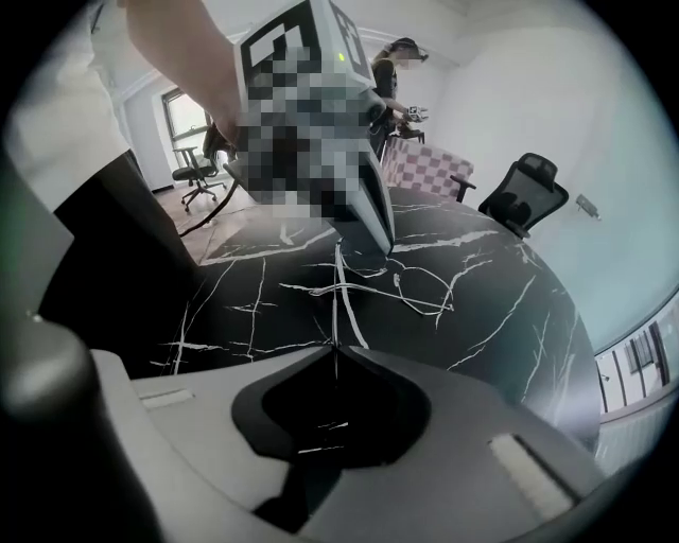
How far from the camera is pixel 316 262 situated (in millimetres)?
197

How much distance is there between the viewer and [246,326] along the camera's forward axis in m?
0.14

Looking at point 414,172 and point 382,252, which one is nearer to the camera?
point 382,252

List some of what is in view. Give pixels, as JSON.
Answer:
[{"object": "glasses", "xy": [421, 292]}]

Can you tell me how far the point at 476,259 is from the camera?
224 millimetres

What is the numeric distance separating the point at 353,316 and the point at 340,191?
0.373 ft

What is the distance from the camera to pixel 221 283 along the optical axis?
0.17m

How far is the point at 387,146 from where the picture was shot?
1206mm

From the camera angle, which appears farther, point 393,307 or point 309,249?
point 309,249

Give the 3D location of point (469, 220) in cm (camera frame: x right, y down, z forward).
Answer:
(32.3, -11.7, 31.9)

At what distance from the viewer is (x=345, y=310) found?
158mm

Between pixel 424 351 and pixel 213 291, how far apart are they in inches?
9.32

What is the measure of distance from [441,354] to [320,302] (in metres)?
0.13

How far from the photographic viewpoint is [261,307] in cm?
15.2

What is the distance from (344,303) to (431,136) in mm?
3231

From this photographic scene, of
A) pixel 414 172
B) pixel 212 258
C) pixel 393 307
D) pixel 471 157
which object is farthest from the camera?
pixel 471 157

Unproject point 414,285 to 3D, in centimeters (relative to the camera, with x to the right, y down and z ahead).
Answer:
(9.2, 2.3, 18.1)

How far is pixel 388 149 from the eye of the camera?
46.79 inches
